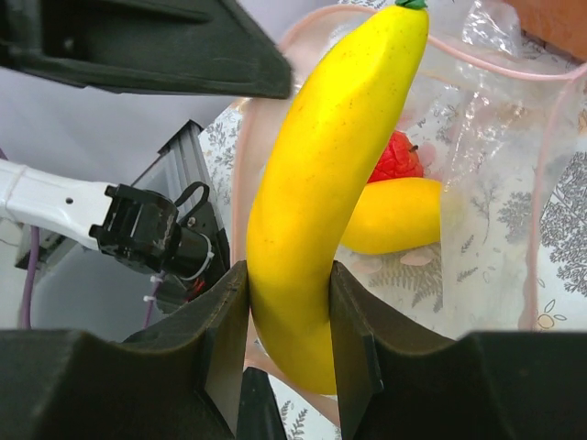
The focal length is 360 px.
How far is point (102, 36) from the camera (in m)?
0.121
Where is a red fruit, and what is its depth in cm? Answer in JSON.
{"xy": [398, 162], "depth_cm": 29.6}
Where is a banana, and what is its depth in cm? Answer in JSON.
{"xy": [343, 115], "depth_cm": 9.8}
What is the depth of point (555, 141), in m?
0.293
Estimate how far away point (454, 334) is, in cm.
27.8
